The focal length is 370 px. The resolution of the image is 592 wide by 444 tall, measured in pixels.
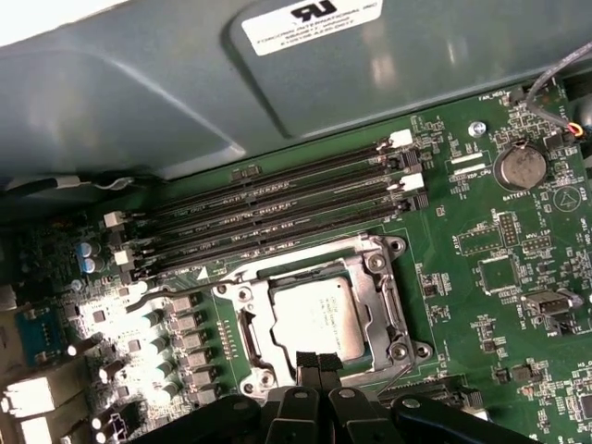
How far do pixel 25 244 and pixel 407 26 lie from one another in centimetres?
22.5

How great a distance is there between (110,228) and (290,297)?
0.108 meters

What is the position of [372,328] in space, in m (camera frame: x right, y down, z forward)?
(0.038, 0.051, 0.181)

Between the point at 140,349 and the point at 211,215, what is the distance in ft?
0.284

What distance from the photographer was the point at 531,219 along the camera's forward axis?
0.178 meters

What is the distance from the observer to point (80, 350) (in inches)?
7.84

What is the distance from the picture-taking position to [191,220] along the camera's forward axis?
0.645ft

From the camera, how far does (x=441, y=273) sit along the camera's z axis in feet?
0.604

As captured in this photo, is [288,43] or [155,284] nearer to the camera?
[288,43]

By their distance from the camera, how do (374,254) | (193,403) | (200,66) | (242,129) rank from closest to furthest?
(200,66) < (242,129) < (374,254) < (193,403)

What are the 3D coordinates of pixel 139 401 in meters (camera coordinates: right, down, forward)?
(-0.089, 0.099, 0.206)

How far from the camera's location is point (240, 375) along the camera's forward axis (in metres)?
0.198

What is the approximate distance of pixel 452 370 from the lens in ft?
0.608

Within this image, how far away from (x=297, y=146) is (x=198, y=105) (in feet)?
0.277

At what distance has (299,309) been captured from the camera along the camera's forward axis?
185 mm

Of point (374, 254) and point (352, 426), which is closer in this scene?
point (352, 426)

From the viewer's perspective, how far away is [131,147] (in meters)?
0.144
